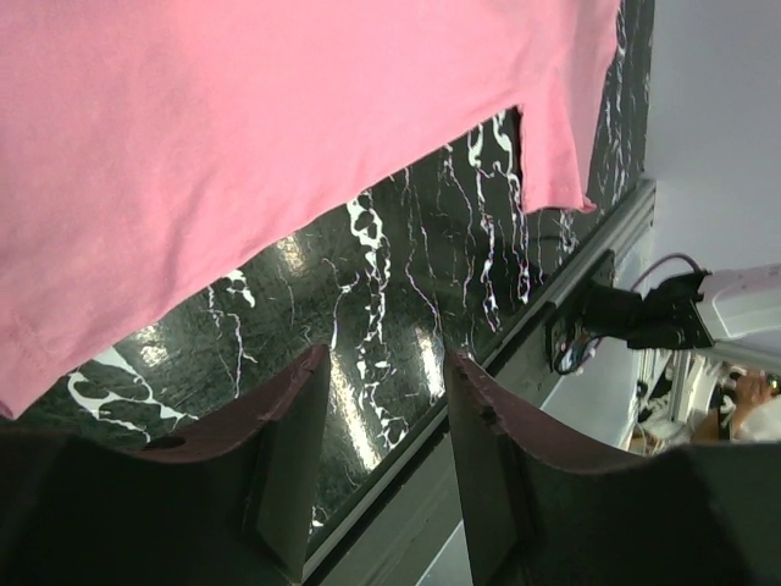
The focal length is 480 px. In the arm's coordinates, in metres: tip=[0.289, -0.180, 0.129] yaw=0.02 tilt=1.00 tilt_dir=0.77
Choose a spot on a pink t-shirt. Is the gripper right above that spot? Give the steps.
Pink t-shirt: at (245, 147)
Going straight down, the gripper lands at: (199, 294)
Gap right in the picture ≈ 0.026 m
Gap up in the picture ≈ 0.067 m
Picture right, in the arm's axes = (cos(yaw), sin(yaw)) = (cos(0.02), sin(0.02)) = (1.000, 0.020)
Picture up, in the arm's axes = (-sin(yaw), cos(yaw)) = (-0.020, 1.000)
Move = gap right × picture right + gap up × picture up = 0.026 × (1.000, 0.020) + 0.067 × (-0.020, 1.000) = (0.025, 0.068) m
Target = tip + move = (0.289, -0.180) + (0.025, 0.068) = (0.314, -0.112) m
Distance to move = √(0.025² + 0.068²) = 0.072 m
Lined up (within 0.02 m)? 0.072 ≥ 0.02, so no
